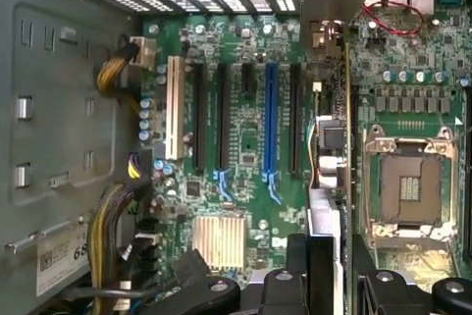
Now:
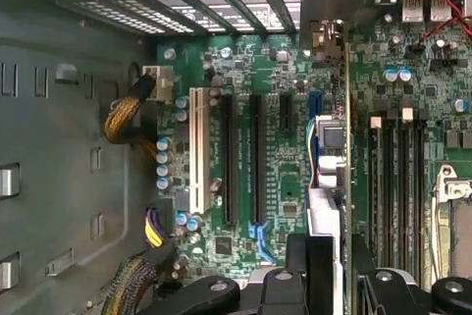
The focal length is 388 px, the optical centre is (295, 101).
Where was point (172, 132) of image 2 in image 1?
[153, 94]
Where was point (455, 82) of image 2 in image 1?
[386, 58]
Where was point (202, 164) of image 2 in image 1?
[177, 119]
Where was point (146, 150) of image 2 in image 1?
[131, 108]
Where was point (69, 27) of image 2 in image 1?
[71, 0]
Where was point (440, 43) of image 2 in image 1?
[372, 25]
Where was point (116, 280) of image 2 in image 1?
[102, 198]
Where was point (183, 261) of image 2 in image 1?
[159, 200]
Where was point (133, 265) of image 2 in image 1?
[116, 187]
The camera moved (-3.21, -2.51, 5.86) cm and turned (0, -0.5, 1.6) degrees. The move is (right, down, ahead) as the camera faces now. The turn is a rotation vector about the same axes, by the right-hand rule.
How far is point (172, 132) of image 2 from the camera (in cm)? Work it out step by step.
Same point in image 1: (153, 94)
Lens distortion: small
With the camera's turn undone = (153, 94) rotated by (0, 0.5, -1.6) degrees = (157, 98)
Disparity in y = 98 - 132 = -34 px
Pixels from centre = 98 - 101 = -3 px
Depth = (focal length * move down - pixels from centre * move ahead) / disparity = (388 * (-2.51) - (-3) * 5.86) / (-34) = (-973.88 - (-17.58)) / (-34) = -956.3 / (-34) = 28.1 cm
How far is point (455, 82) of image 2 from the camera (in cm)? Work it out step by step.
Same point in image 1: (386, 58)
Lens distortion: small
With the camera's turn undone = (386, 58) rotated by (0, 0.5, -1.6) degrees = (388, 55)
Disparity in x = 388 - 455 = -67 px
Pixels from centre = 388 - 295 = 93 px
Depth = (focal length * move right - pixels from centre * move ahead) / disparity = (388 * (-3.21) - 93 * 5.86) / (-67) = (-1245.48 - 544.98) / (-67) = -1790.46 / (-67) = 26.7 cm
